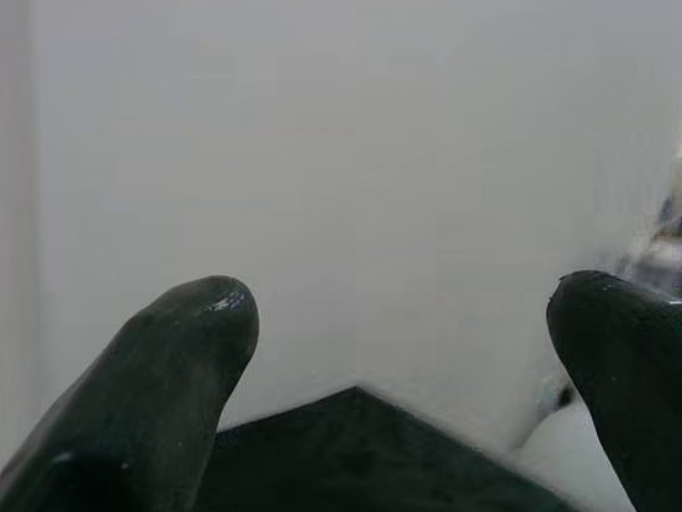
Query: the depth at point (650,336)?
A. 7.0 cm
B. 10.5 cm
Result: A.
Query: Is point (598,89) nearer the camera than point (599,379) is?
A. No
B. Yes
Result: A.
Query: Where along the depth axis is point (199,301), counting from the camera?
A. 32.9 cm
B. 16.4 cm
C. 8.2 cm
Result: C.
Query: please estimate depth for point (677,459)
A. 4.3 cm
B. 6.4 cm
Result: B.
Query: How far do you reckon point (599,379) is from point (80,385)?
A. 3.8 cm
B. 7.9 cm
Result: B.
